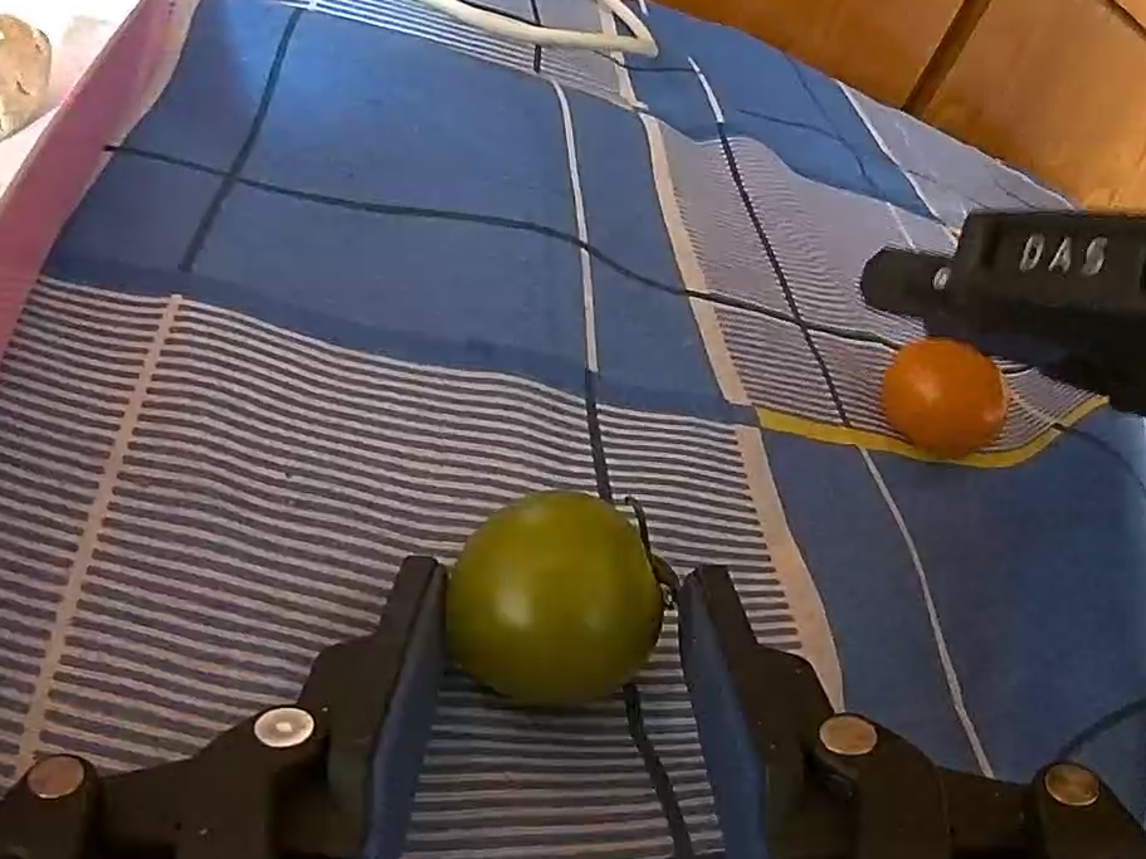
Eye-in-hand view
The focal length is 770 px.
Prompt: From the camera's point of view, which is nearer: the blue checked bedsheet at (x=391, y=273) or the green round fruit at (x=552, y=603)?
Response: The green round fruit

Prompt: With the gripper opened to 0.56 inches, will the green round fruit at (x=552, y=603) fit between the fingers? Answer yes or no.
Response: No

